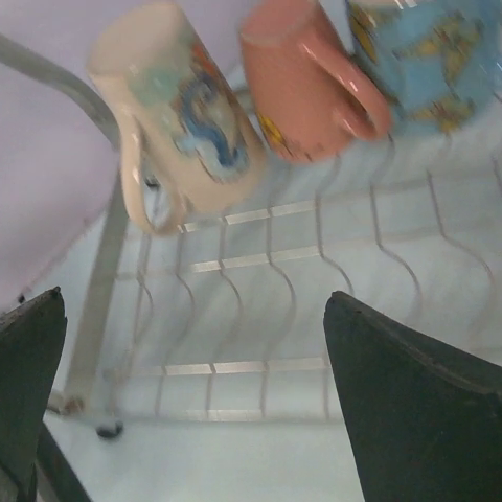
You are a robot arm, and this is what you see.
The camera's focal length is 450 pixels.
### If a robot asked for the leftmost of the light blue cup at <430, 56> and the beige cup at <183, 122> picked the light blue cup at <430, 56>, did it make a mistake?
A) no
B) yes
B) yes

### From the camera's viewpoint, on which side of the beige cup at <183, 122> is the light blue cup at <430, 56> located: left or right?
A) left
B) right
B) right

